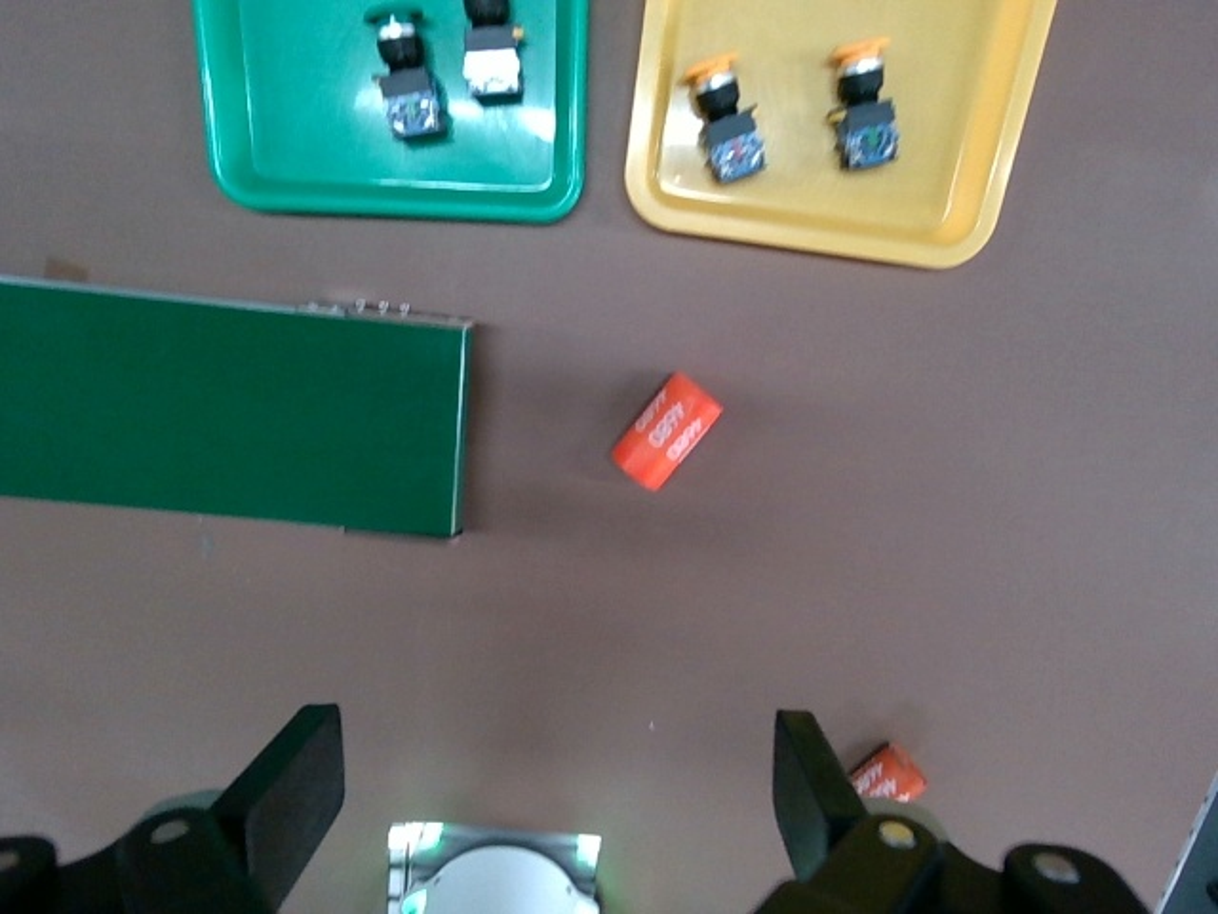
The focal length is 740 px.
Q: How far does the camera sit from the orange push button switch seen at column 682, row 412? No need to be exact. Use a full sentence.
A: The distance between the lens and the orange push button switch seen at column 682, row 412 is 543 millimetres.
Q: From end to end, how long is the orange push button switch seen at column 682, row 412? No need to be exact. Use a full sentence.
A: At its longest, the orange push button switch seen at column 682, row 412 measures roughly 82 millimetres.
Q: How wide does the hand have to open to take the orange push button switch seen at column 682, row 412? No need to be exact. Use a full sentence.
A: Measured across, the orange push button switch seen at column 682, row 412 comes to 45 millimetres.
